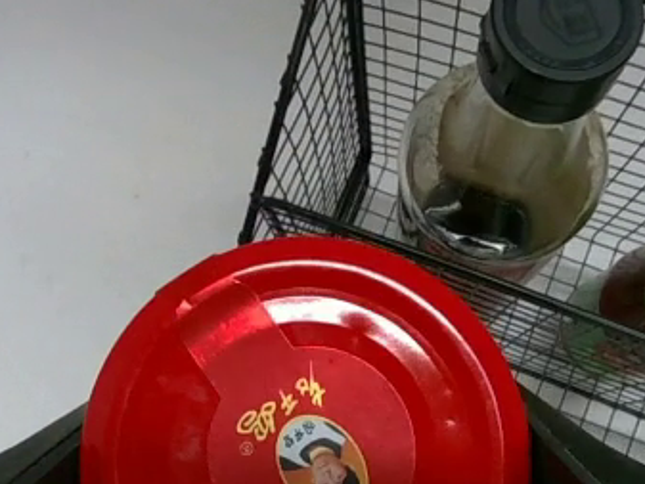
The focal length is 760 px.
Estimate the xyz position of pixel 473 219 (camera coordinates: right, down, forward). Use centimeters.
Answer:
(4.7, -0.7, 23.5)

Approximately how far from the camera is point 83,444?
105 millimetres

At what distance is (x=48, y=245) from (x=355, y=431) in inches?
15.47

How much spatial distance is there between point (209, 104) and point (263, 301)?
14.96 inches

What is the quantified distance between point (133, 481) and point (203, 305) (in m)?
0.03

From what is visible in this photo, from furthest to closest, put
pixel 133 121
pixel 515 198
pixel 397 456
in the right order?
pixel 133 121 → pixel 515 198 → pixel 397 456

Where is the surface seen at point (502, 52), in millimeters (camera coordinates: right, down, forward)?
(37, -38, 155)

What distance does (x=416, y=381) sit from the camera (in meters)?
0.10

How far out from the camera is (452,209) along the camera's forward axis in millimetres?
237

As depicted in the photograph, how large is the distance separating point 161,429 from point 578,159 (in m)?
0.15

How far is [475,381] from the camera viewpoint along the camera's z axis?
0.10 meters

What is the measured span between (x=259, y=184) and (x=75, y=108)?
0.27m

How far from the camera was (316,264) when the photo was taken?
0.11 metres

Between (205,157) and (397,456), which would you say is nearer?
(397,456)

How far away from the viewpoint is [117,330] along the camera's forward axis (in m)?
0.44

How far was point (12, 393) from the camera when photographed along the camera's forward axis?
0.44 metres

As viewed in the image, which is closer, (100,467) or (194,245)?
(100,467)

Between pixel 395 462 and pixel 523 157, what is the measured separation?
0.401 feet

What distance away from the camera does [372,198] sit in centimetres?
44.5

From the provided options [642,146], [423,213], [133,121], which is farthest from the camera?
[133,121]

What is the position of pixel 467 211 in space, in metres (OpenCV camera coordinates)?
(0.045, -0.009, 0.234)

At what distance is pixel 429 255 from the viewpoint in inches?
9.12
